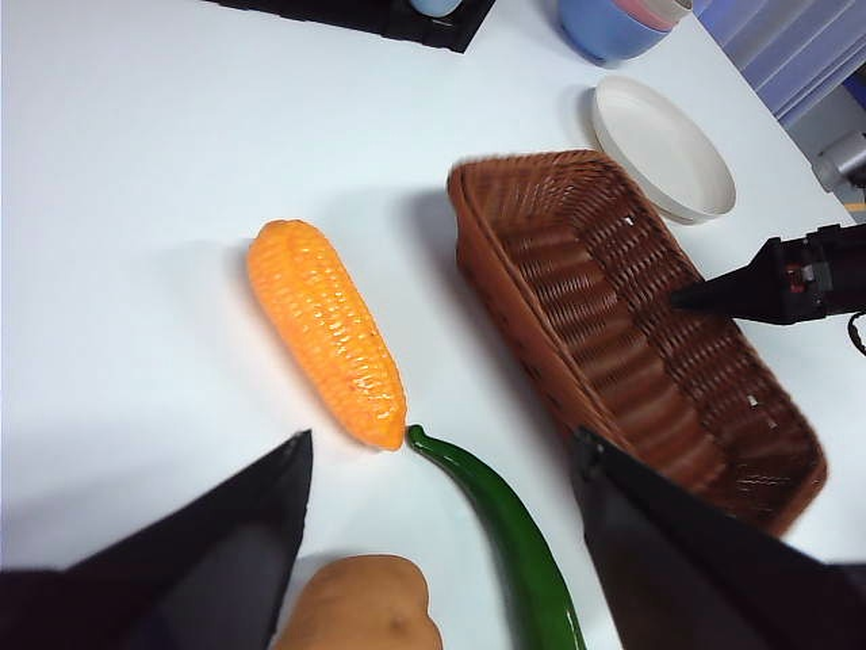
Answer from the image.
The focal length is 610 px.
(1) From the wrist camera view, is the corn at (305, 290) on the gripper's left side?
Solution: Yep
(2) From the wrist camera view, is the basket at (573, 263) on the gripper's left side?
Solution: Nope
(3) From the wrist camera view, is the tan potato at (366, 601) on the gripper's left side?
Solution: Yep
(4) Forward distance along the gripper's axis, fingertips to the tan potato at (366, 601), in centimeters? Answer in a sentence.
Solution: Depth-wise, along the approach, the tan potato at (366, 601) lies in front of the fingers by 6.6 centimeters.
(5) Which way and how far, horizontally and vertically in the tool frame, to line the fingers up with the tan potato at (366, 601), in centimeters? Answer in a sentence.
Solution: Aligning the claw with the tan potato at (366, 601) in the gripper frame takes 2.9 centimeters left and 10.7 centimeters down.
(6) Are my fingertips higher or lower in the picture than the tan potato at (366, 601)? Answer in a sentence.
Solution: In the picture, the fingertips appear higher than the tan potato at (366, 601).
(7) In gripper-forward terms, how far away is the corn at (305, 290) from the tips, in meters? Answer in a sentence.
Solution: Ignoring sideways offset, the corn at (305, 290) is ahead of the fingertips along the tool axis by 0.178 meters.
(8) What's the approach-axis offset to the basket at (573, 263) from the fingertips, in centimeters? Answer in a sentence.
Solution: Looking down the gripper's axis, the fingertips are behind the basket at (573, 263) by 34.8 centimeters.
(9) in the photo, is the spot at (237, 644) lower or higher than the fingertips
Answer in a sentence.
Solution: In the photo, the spot at (237, 644) appears lower than the fingertips.
